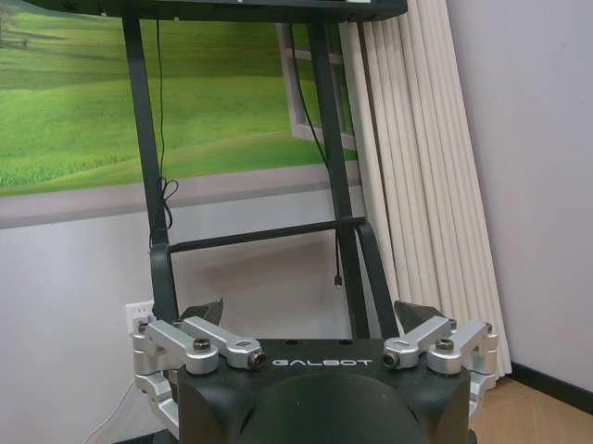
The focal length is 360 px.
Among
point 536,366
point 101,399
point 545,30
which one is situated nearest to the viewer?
point 545,30

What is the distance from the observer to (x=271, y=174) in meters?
1.139

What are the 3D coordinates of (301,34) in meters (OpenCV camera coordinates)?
(0.031, -0.623, 1.179)

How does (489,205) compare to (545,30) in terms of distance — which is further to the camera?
(489,205)

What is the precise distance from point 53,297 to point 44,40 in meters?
0.712

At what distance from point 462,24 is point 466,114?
0.928 feet

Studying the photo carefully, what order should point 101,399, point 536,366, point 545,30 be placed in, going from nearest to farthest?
1. point 545,30
2. point 101,399
3. point 536,366

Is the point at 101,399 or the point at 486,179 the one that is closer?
the point at 101,399

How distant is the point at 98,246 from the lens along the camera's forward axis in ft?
3.313

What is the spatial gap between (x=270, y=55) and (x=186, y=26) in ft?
0.868

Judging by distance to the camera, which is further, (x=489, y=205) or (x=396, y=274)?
(x=489, y=205)

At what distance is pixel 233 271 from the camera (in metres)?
1.099

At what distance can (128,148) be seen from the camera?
103.9 cm

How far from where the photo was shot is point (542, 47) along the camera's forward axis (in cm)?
93.3

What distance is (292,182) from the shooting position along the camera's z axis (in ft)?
3.789

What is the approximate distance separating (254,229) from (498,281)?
80.6 centimetres

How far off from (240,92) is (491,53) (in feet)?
2.505

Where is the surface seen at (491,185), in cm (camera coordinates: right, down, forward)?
(63.0, -12.4, 113.9)

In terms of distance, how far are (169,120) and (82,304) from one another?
0.576m

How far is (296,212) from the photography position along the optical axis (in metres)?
1.155

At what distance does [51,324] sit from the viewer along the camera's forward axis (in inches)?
38.38

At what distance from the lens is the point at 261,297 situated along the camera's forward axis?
111.8cm

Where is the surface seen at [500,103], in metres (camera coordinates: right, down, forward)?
(0.619, -0.361, 1.066)
